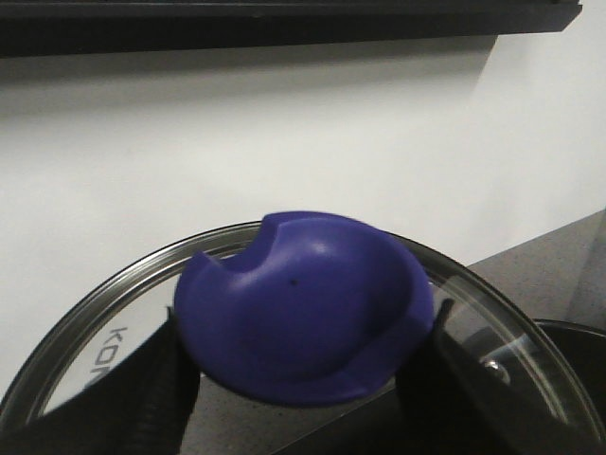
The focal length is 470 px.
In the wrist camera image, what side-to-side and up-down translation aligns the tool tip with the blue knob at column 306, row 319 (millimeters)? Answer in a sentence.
Getting the TCP in line with the blue knob at column 306, row 319 takes 1 mm to the right and 8 mm up.

